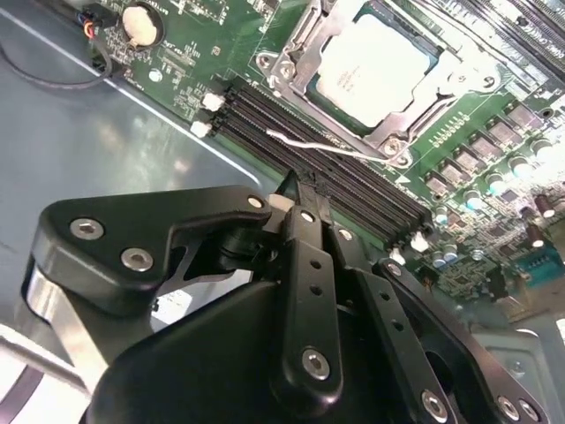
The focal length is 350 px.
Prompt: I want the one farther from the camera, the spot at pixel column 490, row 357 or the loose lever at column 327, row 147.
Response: The loose lever at column 327, row 147 sits farther back.

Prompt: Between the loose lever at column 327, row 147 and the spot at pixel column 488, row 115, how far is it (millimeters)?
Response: It's about 83 millimeters.

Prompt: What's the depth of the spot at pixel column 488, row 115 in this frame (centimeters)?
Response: The camera is 17.1 centimeters from the spot at pixel column 488, row 115.

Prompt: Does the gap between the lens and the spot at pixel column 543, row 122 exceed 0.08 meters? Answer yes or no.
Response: yes

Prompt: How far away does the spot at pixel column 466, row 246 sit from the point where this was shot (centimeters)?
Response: Somewhere near 22.4 centimeters.

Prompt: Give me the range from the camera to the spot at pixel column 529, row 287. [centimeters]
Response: Roughly 21.5 centimeters from the viewpoint.

